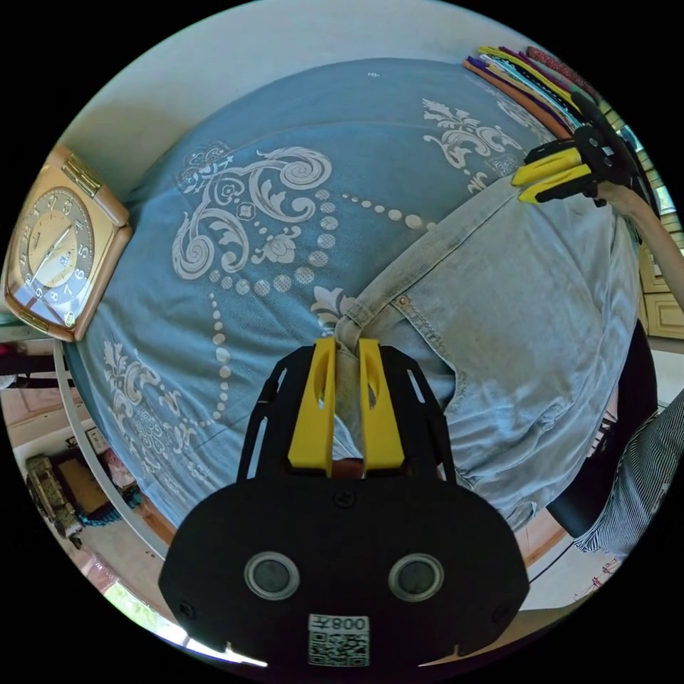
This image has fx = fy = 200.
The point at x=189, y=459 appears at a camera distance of 26.5cm.
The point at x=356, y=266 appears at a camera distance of 23.0cm.
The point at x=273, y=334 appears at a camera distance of 24.0cm.
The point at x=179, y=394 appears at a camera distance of 25.2cm.
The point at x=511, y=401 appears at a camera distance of 20.3cm.
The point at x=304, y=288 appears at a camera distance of 23.4cm.
